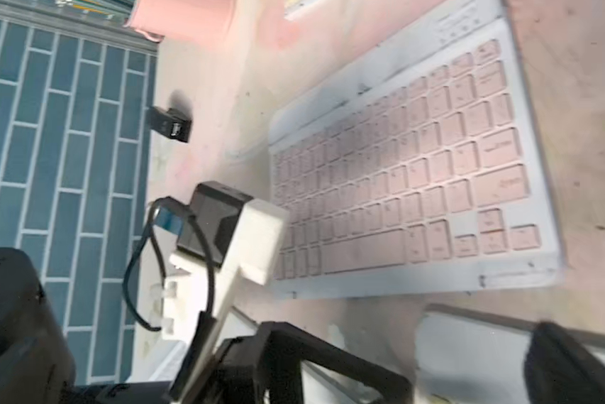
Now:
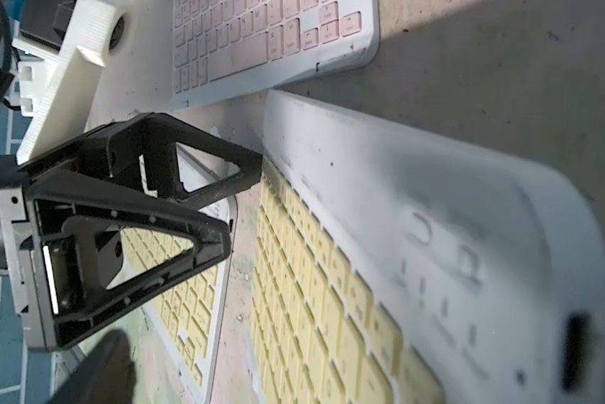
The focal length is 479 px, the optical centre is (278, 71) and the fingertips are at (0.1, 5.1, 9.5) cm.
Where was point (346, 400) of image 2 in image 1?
out of view
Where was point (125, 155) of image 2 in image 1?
[263, 383]
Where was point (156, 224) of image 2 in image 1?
out of view
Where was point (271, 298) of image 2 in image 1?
out of view
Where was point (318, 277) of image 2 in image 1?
out of view
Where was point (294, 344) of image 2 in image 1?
out of view
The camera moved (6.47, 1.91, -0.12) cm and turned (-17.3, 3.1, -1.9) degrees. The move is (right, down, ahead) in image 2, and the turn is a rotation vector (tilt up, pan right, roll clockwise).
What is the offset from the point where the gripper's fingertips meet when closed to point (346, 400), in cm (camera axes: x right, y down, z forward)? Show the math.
Same point in image 1: out of view, so can't triangulate
Estimated depth ~ 10.9 cm
Right of the camera ~ 1.5 cm
Down from the camera ~ 7.0 cm
From the fingertips = (right, down, depth) - fingertips = (1.5, 7.0, 10.9) - (0.1, 5.1, 9.5) = (1.4, 1.9, 1.4) cm
Is that point where the fingertips would close? no
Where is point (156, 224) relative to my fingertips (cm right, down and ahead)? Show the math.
Same point in image 1: out of view, so can't triangulate
Estimated depth ~ 20.2 cm
Right of the camera ~ -5.1 cm
Down from the camera ~ 6.0 cm
From the fingertips = (right, down, depth) - fingertips = (-5.1, 6.0, 20.2) - (0.1, 5.1, 9.5) = (-5.2, 0.9, 10.7) cm
Is that point where the fingertips would close? no
